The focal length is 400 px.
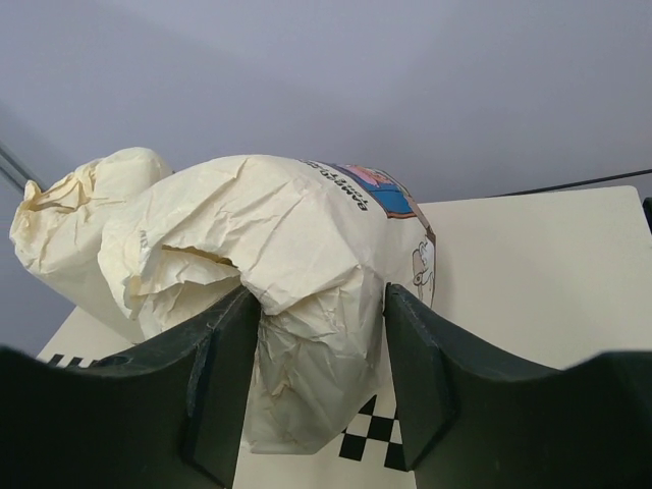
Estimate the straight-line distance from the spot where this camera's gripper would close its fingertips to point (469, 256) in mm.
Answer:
154

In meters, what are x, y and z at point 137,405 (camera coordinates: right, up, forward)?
(-0.026, -0.022, 0.055)

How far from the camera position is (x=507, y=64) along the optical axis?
47.1cm

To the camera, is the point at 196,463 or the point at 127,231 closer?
the point at 196,463

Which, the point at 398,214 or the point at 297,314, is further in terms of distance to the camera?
the point at 398,214

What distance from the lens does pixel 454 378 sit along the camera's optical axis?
0.067 metres

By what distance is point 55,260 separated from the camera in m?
0.227

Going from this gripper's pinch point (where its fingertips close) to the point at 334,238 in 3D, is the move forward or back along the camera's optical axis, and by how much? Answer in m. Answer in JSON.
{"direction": "back", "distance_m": 0.018}

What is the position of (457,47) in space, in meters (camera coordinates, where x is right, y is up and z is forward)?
(0.154, 0.232, 0.468)

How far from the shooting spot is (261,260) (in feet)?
0.425

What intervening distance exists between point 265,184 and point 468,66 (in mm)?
437

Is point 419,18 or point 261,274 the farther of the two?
point 419,18

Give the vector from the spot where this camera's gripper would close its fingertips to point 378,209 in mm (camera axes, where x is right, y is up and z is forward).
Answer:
(23, 32, 10)

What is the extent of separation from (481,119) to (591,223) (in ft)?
1.016

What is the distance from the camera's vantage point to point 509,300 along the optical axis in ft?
0.770

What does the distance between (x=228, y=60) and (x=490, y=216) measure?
15.83 inches

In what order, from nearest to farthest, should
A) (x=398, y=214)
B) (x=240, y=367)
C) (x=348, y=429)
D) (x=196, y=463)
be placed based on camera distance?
(x=196, y=463)
(x=240, y=367)
(x=398, y=214)
(x=348, y=429)

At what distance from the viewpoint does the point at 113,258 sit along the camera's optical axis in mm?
141

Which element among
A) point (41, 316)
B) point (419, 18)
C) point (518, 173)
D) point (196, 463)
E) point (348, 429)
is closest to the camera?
point (196, 463)

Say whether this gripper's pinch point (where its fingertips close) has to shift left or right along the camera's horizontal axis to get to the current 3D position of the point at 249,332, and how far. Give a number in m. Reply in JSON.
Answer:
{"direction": "left", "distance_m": 0.022}

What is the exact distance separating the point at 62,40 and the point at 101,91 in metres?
0.072

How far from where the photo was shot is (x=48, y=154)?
2.184 feet

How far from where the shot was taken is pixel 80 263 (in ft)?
0.746

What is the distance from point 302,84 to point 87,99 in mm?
326

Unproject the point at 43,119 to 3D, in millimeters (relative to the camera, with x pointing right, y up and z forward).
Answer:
(-444, 194, 615)

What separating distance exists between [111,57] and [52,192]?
35.8 centimetres

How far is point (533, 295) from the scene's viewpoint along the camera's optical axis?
0.231m
